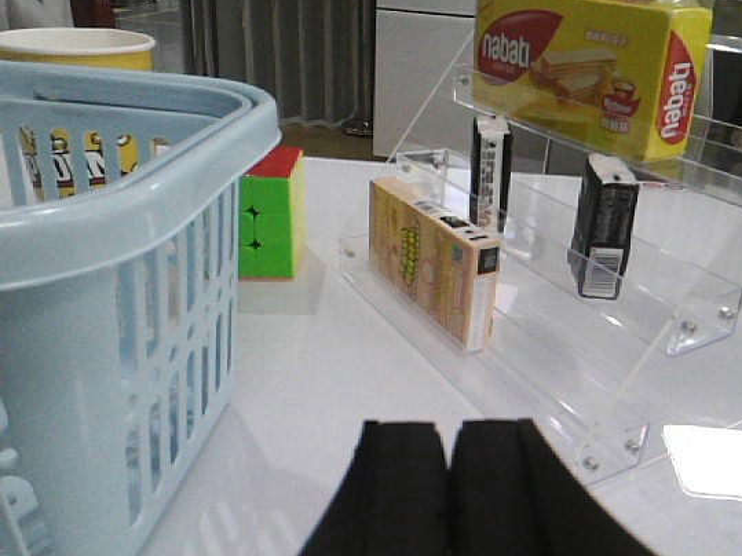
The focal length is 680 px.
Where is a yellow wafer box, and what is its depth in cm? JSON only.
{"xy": [592, 65], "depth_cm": 44.4}
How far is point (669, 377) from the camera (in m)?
0.479
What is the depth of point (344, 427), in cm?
40.6
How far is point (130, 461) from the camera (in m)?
0.278
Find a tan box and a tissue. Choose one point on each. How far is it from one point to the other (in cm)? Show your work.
Tan box: pixel (430, 262), depth ≈ 49.0 cm
Tissue: pixel (607, 227), depth ≈ 38.8 cm
Difference across the image ≈ 10.4 cm
Depth difference = 49.0 − 38.8 = 10.2 cm
Distance = √(difference across the image² + depth difference²) = √(10.4² + 10.2²) = 14.6 cm
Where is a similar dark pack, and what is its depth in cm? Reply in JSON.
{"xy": [488, 165], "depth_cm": 47.3}
